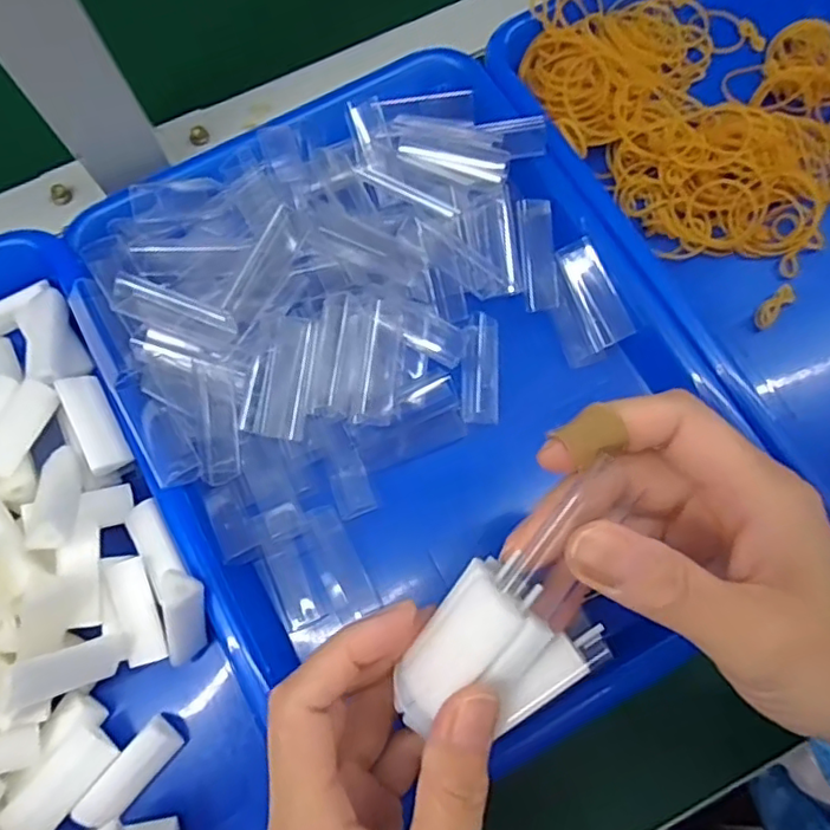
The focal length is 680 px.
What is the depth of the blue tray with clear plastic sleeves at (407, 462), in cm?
33.1
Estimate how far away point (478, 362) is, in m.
0.332
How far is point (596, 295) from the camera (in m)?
0.335
